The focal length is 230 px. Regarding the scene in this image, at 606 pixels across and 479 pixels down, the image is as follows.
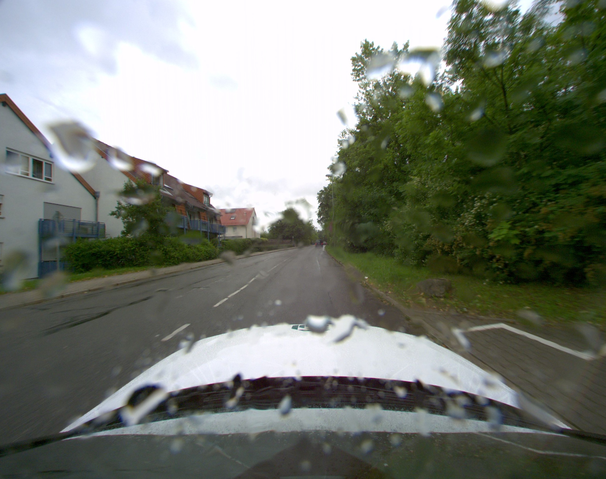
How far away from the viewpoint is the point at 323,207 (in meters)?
51.2

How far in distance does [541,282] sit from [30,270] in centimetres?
2468

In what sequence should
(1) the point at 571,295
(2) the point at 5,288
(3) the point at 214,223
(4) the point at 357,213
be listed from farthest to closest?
(3) the point at 214,223, (4) the point at 357,213, (2) the point at 5,288, (1) the point at 571,295

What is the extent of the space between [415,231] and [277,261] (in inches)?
417

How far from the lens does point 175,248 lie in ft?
55.9

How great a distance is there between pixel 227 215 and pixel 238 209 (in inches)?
122

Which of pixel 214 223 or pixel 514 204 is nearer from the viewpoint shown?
pixel 514 204

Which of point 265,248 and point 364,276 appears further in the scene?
point 265,248

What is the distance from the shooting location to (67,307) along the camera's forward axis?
6025 mm

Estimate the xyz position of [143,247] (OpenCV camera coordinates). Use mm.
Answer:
(-11071, 624, 15305)

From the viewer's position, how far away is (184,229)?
72.4 ft

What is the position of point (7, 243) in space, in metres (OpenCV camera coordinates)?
(-17.82, 0.30, 13.49)

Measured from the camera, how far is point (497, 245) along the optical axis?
5.17 meters

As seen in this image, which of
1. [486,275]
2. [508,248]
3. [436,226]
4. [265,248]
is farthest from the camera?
[265,248]

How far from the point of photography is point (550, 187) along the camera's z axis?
4.73 m

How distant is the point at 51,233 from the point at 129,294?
1367cm

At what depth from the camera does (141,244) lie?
51.9ft

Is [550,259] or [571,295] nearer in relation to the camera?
[571,295]

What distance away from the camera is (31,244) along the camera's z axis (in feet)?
47.9

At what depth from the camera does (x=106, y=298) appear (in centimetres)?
708

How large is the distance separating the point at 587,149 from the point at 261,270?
11.8m

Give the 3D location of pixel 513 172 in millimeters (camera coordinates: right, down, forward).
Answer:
(4618, -1442, 5084)

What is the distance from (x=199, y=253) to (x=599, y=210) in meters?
21.3
